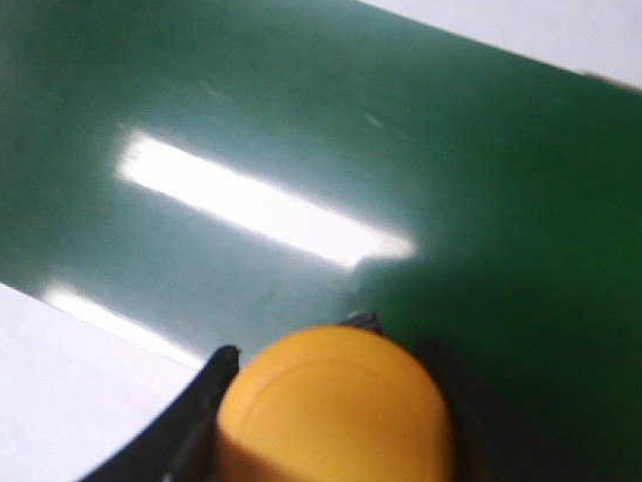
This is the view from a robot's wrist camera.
Question: Next, the distance between pixel <586, 374> and pixel <394, 431>. In millimeters, please.
Answer: approximately 133 millimeters

Question: Identify whichever of pixel <36, 447> and pixel <409, 258> lies farther from the camera.
Answer: pixel <36, 447>

Question: Between pixel <36, 447> and pixel <28, 309>, what's the distance (millimeters)?
Answer: approximately 69 millimeters

Question: Depth reading at pixel <77, 14> (millimeters)?
Answer: approximately 225 millimeters

Question: Pixel <586, 374> or pixel <28, 309>: which one is nearer the camera?
Answer: pixel <586, 374>

Question: So how far away from us is pixel <394, 431> in this picture (millimeters)?
Answer: approximately 81 millimeters

Question: How far away from the viewer does pixel <251, 19> sit (millimeters)?
Answer: approximately 213 millimeters

